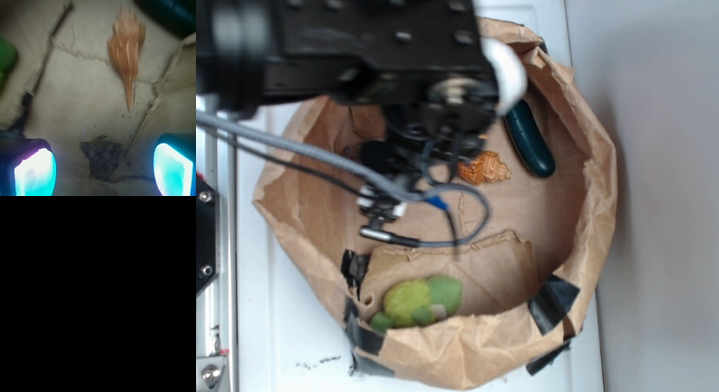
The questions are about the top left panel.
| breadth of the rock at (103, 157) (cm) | 2.8 |
